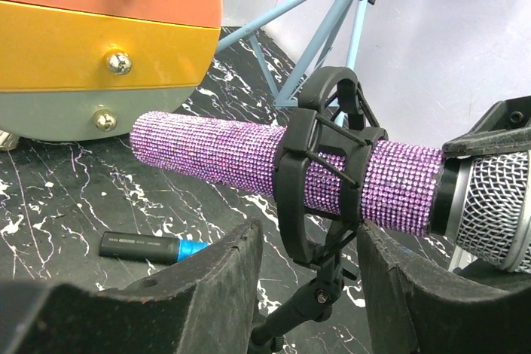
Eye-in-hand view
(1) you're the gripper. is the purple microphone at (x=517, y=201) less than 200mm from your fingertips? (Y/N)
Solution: Y.
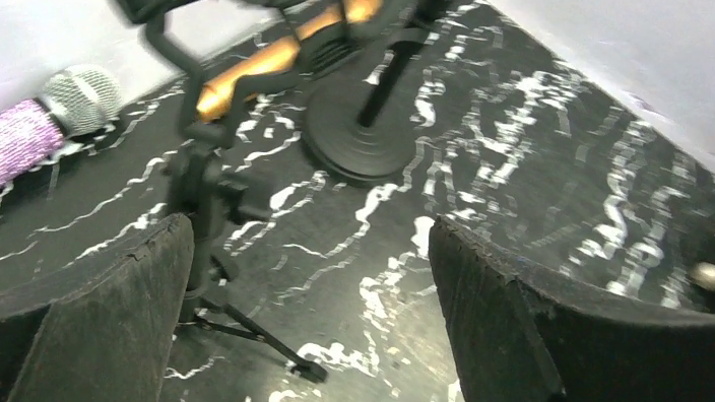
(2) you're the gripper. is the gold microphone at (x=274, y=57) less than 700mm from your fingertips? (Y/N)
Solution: Y.
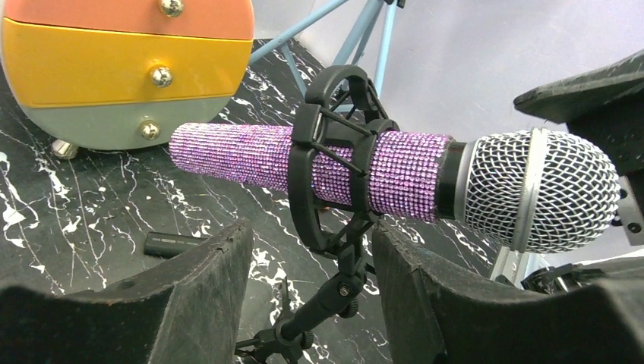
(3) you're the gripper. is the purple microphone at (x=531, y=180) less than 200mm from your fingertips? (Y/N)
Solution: Y.
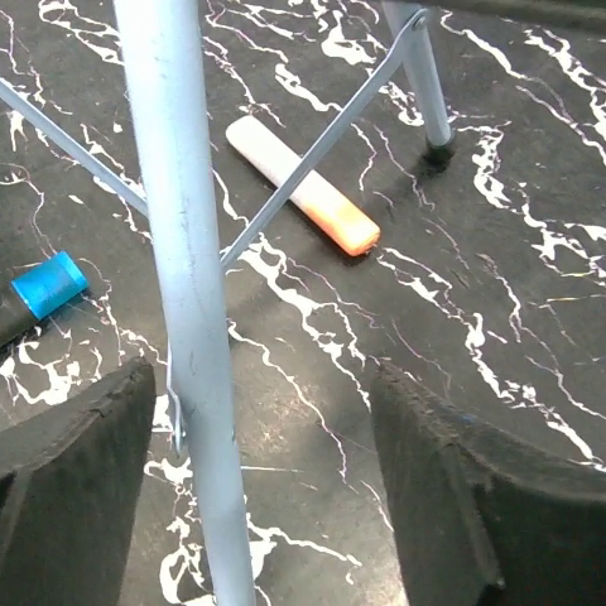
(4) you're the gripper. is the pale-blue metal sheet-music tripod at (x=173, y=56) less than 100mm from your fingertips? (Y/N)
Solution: Y.
